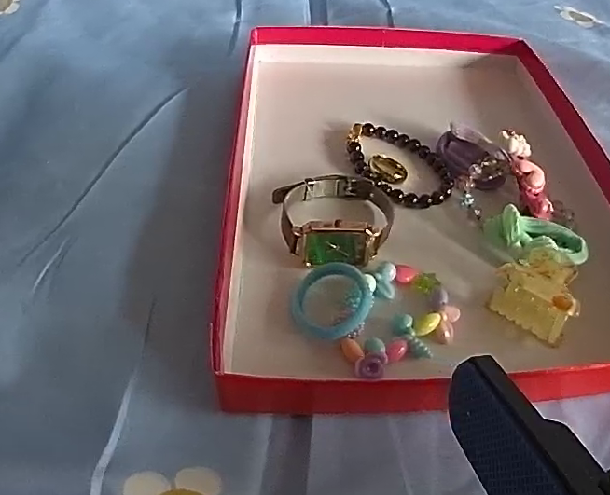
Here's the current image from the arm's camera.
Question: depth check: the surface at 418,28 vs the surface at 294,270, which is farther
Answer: The surface at 418,28

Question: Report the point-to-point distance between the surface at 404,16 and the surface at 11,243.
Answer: 355 millimeters

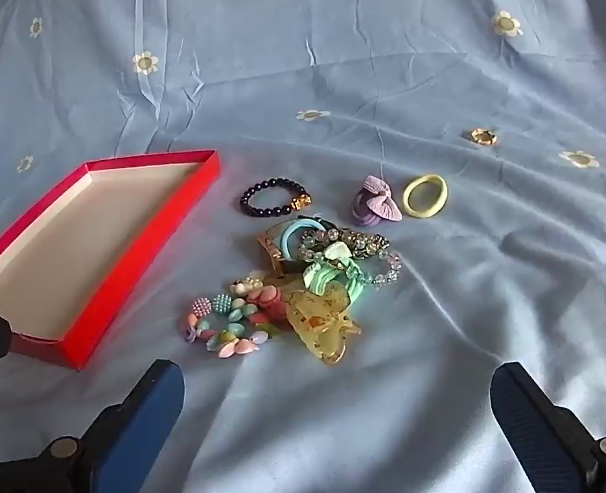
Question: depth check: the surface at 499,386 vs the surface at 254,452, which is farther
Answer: The surface at 254,452

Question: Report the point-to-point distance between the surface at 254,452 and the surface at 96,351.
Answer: 146 millimeters

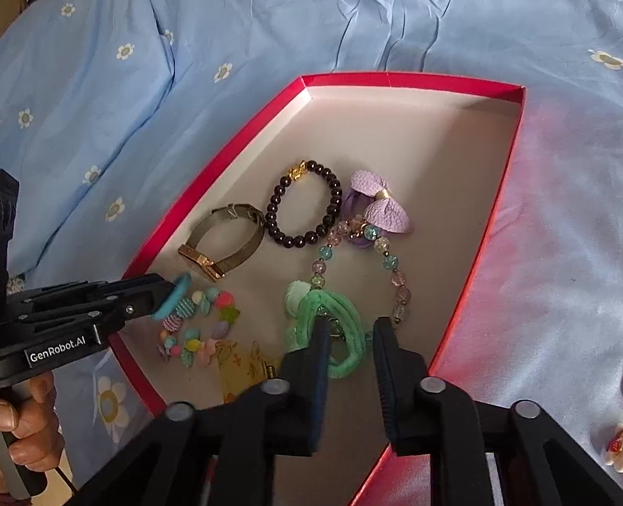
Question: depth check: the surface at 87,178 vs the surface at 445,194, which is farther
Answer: The surface at 87,178

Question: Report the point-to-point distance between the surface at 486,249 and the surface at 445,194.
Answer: 43 millimeters

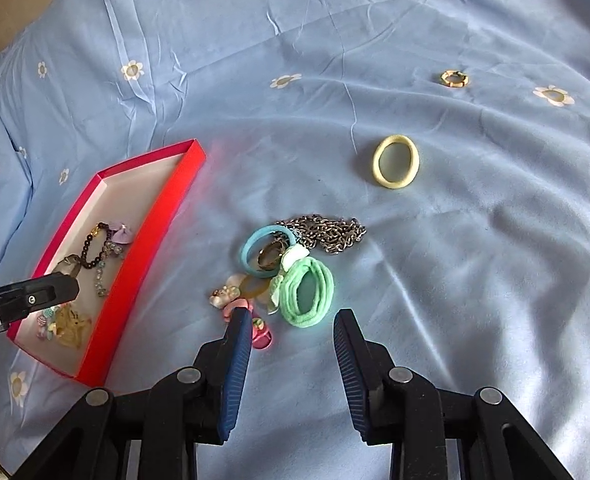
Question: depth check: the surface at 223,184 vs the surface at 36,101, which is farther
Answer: The surface at 36,101

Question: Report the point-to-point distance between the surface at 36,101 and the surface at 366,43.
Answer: 802 millimeters

